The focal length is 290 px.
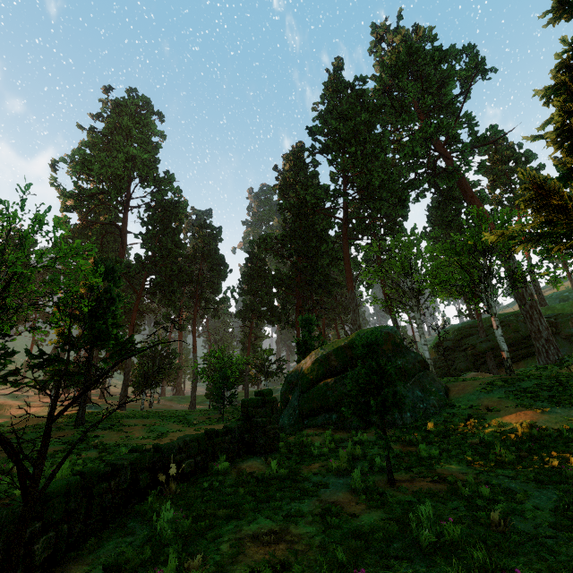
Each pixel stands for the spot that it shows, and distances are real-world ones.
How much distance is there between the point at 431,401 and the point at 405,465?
665 cm

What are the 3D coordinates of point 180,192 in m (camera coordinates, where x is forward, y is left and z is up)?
(49.00, 18.15, 16.15)

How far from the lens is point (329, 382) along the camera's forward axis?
14391 mm

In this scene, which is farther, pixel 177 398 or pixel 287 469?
pixel 177 398

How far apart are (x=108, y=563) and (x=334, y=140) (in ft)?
131

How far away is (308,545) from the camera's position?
14.3 ft

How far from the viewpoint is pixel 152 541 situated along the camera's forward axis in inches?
180

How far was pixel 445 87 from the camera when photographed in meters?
33.5

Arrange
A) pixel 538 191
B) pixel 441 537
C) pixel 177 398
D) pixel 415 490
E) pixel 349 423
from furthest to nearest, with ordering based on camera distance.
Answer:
pixel 177 398 > pixel 349 423 > pixel 538 191 > pixel 415 490 > pixel 441 537

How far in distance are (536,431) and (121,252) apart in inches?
1983

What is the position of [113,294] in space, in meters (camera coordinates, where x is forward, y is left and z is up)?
(20.05, 12.12, -0.53)

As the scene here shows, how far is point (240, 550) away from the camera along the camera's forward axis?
4312mm

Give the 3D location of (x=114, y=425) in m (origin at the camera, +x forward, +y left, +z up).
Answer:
(18.73, 11.27, -9.10)

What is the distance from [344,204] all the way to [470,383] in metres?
27.0

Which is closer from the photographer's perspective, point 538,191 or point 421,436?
point 538,191

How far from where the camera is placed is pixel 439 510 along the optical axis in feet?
17.1

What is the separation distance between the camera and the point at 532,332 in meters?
26.3

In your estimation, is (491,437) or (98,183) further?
(98,183)

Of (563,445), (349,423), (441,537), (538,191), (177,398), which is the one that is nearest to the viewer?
(441,537)

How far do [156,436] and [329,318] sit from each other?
47100 mm

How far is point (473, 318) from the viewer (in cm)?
5403

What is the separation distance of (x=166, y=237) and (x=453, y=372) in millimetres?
43320

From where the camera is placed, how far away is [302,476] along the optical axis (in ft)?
24.6
